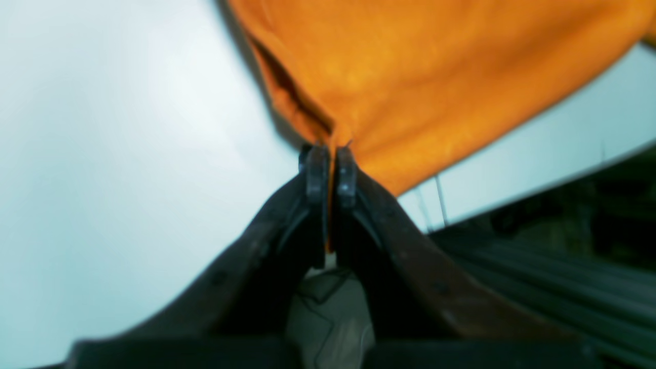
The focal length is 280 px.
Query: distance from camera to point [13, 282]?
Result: 10.2 cm
